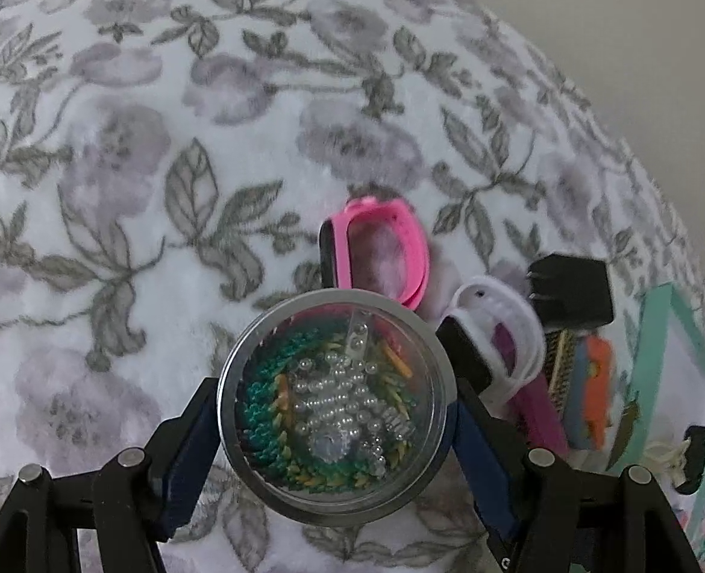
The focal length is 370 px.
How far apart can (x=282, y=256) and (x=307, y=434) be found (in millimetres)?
88

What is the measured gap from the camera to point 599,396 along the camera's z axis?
0.600ft

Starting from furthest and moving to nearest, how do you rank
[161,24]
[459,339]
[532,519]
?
[161,24] → [459,339] → [532,519]

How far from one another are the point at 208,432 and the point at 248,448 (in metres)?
0.012

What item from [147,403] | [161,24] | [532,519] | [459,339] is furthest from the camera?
[161,24]

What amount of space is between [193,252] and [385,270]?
3.54 inches

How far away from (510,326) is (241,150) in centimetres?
16.3

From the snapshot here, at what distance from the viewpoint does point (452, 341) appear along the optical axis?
0.157 meters

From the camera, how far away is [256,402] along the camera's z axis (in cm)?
9.5

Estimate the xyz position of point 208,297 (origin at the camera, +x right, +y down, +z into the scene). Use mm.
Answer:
(-61, 5, 149)

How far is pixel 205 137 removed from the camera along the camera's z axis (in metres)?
0.166

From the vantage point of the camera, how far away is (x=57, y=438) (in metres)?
0.110

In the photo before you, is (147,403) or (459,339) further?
(459,339)

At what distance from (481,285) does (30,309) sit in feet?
0.710

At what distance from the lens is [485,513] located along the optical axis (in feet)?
0.244

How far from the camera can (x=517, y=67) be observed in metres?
0.278

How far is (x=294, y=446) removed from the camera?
97 millimetres

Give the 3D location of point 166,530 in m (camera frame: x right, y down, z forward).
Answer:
(-0.039, 0.052, 0.059)

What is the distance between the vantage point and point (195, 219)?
0.509 feet

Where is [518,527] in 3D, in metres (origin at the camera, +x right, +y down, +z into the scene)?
(0.036, 0.050, 0.060)

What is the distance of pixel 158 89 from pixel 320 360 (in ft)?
0.573

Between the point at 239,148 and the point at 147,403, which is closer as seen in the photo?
the point at 147,403

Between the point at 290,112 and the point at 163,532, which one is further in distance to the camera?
the point at 290,112
